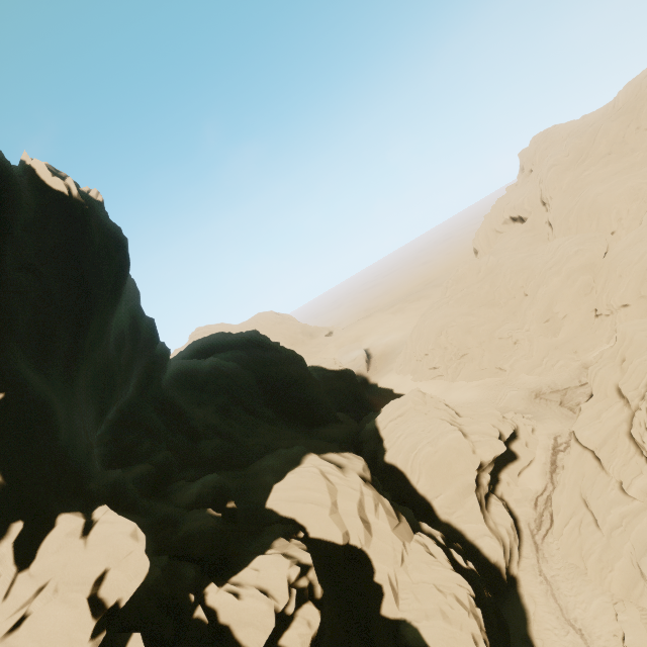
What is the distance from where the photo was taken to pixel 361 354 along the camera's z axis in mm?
76438

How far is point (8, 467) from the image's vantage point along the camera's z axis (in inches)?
421

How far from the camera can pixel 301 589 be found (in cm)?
1307

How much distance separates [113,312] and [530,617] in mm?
33649

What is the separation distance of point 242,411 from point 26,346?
19033 mm

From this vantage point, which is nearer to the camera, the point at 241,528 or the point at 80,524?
the point at 80,524

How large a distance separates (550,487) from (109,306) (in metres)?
39.0

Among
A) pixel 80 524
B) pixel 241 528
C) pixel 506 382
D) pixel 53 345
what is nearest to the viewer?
pixel 80 524

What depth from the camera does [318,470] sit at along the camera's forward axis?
2062 centimetres

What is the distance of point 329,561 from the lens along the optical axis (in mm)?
16469

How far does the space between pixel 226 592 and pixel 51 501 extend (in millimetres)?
7112

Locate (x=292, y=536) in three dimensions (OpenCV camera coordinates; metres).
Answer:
(-1.55, 10.71, 16.28)

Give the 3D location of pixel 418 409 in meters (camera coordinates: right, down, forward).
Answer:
(9.77, 8.93, 33.44)

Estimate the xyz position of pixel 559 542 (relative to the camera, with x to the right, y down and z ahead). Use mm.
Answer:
(18983, 17601, 26016)

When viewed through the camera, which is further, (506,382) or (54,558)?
(506,382)

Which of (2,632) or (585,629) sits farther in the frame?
(585,629)

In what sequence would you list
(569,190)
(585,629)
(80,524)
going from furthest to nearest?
(569,190) > (585,629) > (80,524)

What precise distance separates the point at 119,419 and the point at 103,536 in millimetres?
12673

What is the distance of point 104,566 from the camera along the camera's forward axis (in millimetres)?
10250

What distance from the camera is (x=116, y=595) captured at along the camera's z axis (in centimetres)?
998

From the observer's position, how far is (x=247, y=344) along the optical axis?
45219 mm

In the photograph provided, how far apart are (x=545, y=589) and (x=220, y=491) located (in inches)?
989

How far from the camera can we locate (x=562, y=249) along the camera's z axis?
153 feet
